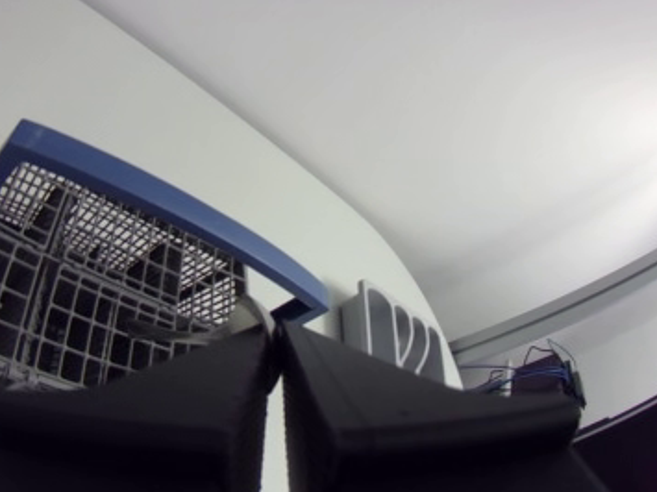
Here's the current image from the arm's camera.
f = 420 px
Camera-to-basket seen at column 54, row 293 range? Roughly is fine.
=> 0.20 m
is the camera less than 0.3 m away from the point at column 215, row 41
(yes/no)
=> no
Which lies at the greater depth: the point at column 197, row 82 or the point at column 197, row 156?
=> the point at column 197, row 82
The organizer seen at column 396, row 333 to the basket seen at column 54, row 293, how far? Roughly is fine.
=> 0.55 m
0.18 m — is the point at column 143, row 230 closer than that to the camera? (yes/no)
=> no
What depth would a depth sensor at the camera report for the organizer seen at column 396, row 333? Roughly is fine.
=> 0.67 m
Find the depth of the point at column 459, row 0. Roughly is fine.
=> 0.54 m
